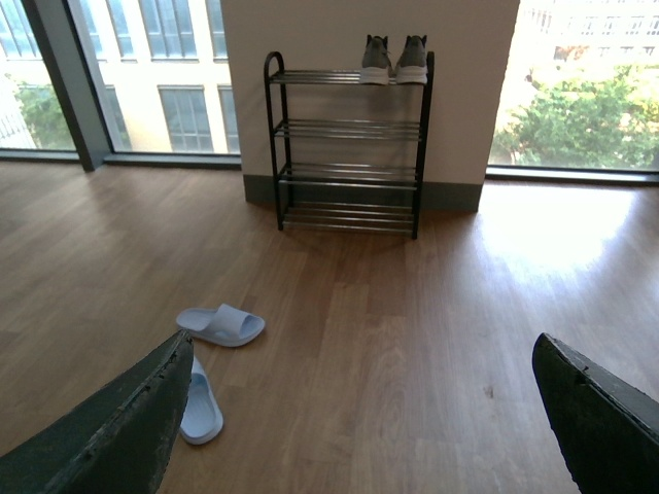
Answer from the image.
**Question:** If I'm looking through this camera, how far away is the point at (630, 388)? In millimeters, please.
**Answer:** It's 78 millimeters away.

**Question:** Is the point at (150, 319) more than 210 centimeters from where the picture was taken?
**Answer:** no

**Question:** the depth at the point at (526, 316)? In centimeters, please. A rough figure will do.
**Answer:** Its depth is about 101 centimeters.

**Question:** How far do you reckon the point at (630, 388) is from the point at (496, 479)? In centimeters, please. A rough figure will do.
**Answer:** About 71 centimeters apart.

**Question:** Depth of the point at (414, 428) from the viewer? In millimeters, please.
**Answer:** I'd estimate 748 millimeters.

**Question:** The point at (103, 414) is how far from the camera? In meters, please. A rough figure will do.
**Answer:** The camera is 0.07 meters from the point at (103, 414).

